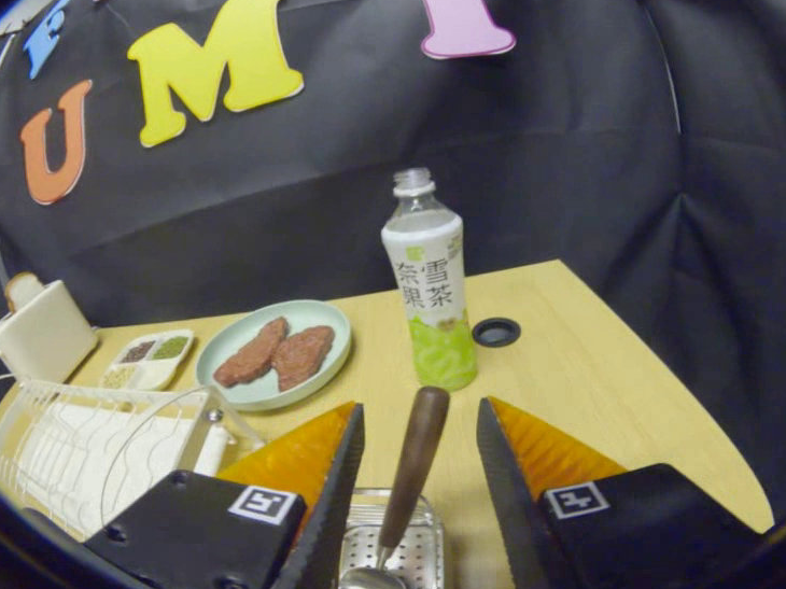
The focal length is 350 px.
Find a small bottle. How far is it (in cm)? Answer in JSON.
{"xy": [422, 234], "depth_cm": 22.2}
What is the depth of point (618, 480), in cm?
6.6
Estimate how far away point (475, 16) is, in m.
0.415
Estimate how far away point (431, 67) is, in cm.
45.6
